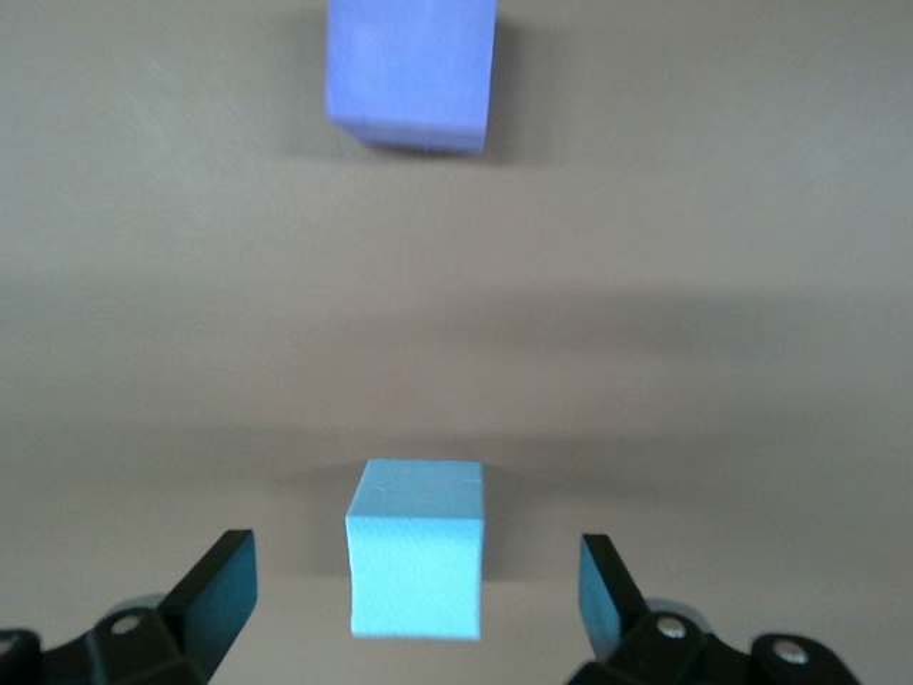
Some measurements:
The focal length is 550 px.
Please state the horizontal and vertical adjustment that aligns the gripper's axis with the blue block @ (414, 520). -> Move the gripper 0.8 cm left and 2.4 cm down.
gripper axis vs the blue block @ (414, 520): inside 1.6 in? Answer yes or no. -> Yes
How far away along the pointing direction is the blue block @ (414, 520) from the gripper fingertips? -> About 7.1 cm, forward only.
